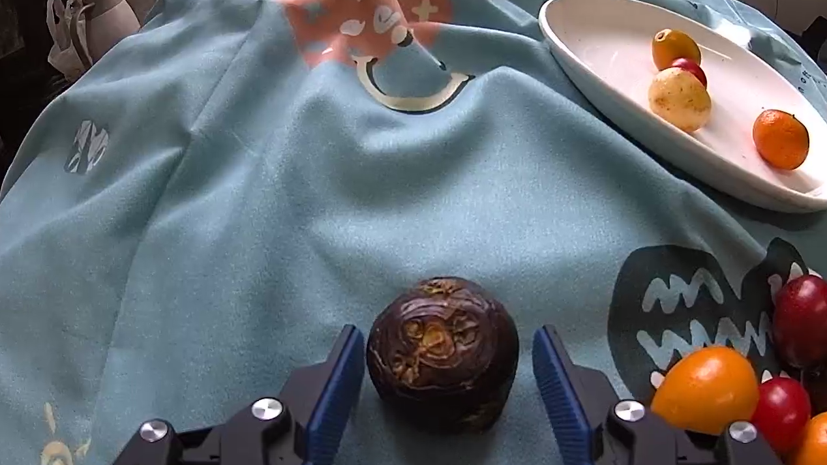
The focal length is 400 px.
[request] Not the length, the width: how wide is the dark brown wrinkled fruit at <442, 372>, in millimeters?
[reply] roughly 43 millimeters
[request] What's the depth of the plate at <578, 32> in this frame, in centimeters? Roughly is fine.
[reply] roughly 26 centimeters
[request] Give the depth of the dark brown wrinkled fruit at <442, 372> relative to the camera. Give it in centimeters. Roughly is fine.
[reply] roughly 10 centimeters
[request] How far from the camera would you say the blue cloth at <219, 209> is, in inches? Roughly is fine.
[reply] roughly 5 inches
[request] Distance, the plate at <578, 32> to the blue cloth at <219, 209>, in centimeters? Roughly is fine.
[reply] roughly 26 centimeters
